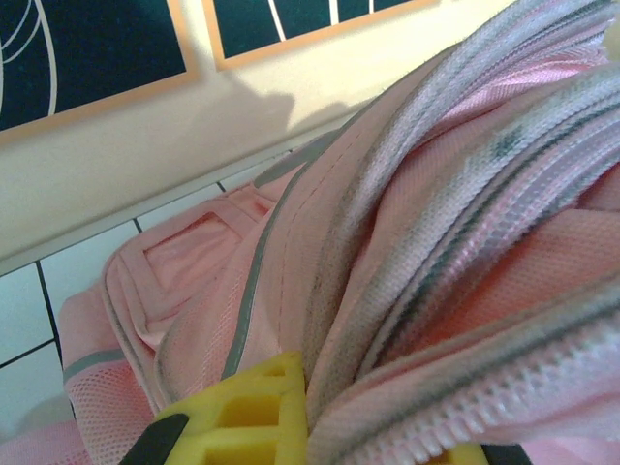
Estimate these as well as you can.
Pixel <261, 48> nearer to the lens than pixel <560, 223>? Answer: no
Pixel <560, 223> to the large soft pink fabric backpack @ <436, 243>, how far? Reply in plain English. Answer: The direct distance between pixel <560, 223> and the large soft pink fabric backpack @ <436, 243> works out to 2.1 centimetres.
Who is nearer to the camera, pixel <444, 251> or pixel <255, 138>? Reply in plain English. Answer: Of the two, pixel <444, 251> and pixel <255, 138>, the one nearest the camera is pixel <444, 251>.
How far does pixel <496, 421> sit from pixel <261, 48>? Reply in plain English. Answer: The 3D distance between pixel <261, 48> and pixel <496, 421> comes to 43.8 centimetres.
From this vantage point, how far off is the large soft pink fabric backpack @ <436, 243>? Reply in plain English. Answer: The large soft pink fabric backpack @ <436, 243> sits 6.6 centimetres from the camera.
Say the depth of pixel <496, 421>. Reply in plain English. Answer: The range from the camera to pixel <496, 421> is 5.0 centimetres.
